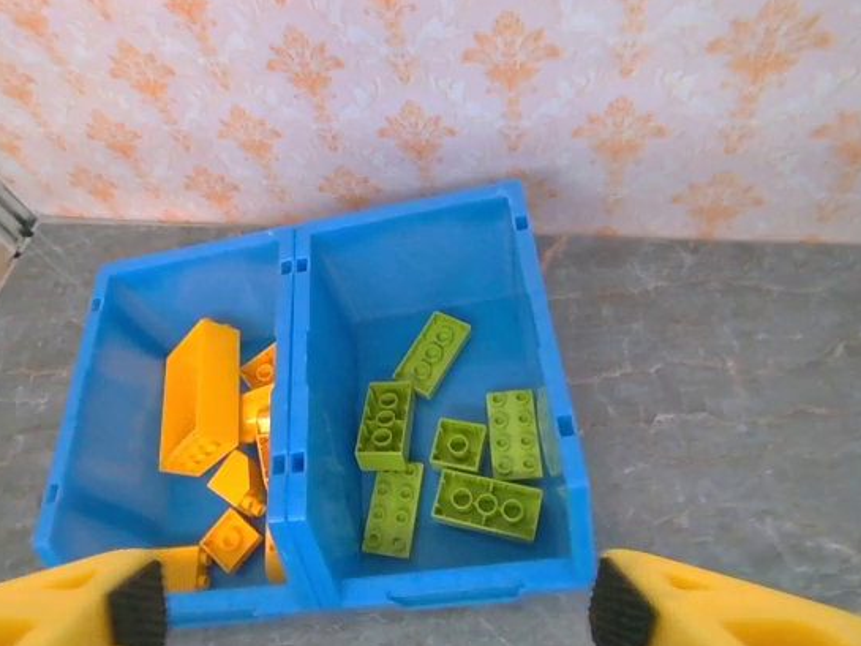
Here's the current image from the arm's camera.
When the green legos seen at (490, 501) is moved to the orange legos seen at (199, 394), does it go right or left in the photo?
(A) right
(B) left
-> (B)
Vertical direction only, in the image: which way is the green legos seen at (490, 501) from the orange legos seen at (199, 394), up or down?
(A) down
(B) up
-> (A)
